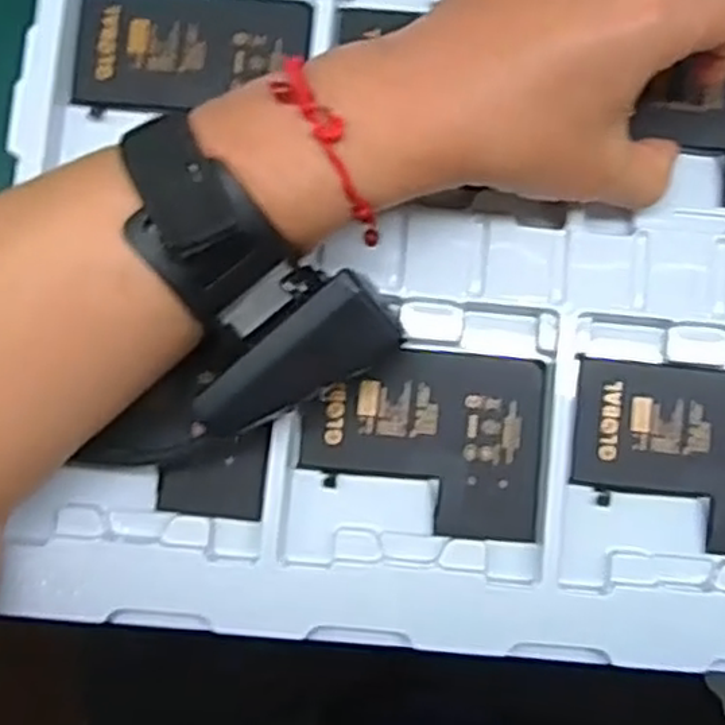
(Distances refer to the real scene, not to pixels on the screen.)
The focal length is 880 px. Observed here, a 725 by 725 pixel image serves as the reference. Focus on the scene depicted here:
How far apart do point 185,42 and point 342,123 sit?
116 millimetres

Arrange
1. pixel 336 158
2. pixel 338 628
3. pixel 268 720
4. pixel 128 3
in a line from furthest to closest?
pixel 268 720 → pixel 128 3 → pixel 338 628 → pixel 336 158

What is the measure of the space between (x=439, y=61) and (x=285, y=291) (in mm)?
87

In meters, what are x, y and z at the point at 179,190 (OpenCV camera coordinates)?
(-0.051, -0.049, 0.254)

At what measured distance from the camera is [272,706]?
47.4 centimetres

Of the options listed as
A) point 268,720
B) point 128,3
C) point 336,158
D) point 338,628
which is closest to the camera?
point 336,158

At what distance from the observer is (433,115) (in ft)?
0.860

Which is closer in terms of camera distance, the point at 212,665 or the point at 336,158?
the point at 336,158

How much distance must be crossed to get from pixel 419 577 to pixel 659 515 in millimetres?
92

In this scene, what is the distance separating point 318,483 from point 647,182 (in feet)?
0.531

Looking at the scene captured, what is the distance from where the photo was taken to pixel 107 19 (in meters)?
0.343

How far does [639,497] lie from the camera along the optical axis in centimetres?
31.8

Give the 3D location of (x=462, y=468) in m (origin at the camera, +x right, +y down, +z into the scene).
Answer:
(0.037, 0.039, 0.321)

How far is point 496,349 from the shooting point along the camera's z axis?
0.328 m

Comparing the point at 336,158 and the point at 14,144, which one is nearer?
the point at 336,158

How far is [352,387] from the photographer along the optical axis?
0.326 m

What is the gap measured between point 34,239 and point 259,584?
0.137 meters

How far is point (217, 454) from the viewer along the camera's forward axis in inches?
12.88

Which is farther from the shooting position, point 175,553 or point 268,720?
point 268,720

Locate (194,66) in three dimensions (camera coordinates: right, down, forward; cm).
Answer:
(-6.3, -11.3, 34.2)

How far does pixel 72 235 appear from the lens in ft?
0.870

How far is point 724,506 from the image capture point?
0.315 metres

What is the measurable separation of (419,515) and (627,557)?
0.256 feet
